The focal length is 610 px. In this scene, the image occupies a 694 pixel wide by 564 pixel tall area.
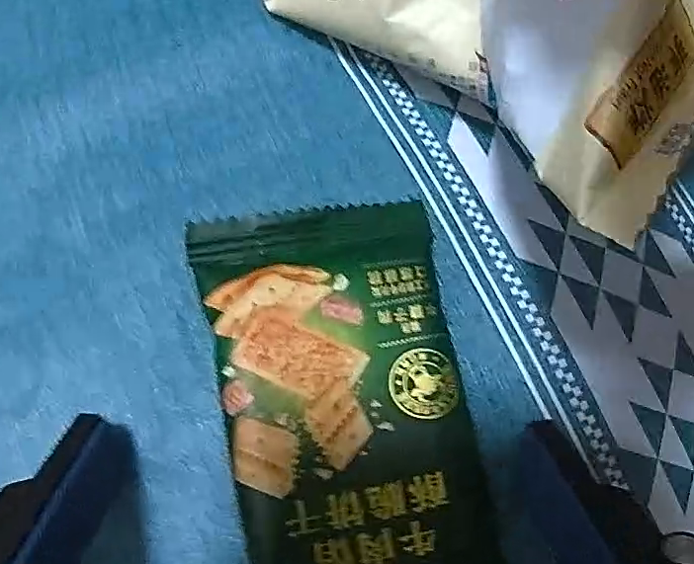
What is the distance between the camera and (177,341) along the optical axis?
0.12 meters

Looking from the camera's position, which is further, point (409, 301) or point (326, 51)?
point (326, 51)

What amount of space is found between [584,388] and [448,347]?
0.03m

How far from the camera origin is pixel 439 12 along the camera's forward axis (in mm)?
130

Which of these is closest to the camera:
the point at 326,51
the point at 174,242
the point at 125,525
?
the point at 125,525

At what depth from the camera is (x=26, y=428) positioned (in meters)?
0.11

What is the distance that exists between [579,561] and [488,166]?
0.293 feet

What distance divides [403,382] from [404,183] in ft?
0.15

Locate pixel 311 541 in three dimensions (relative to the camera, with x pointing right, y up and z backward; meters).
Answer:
(-0.006, -0.046, -0.102)

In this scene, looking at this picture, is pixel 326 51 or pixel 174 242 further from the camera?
pixel 326 51

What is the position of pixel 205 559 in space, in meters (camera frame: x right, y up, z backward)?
(-0.026, -0.052, -0.103)

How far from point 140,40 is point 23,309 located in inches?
3.12

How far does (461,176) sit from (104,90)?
0.09 m

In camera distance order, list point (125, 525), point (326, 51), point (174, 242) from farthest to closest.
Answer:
1. point (326, 51)
2. point (174, 242)
3. point (125, 525)

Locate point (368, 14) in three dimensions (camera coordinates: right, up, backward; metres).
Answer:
(0.006, 0.065, -0.138)

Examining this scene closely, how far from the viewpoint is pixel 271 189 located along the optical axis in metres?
0.13

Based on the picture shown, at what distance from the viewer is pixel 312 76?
5.77 inches

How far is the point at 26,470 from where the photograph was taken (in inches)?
4.21

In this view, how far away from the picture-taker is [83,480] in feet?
0.30

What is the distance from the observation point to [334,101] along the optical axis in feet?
0.47

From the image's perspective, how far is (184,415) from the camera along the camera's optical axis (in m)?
0.11

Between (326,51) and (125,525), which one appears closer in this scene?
(125,525)

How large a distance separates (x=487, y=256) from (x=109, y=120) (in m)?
0.10
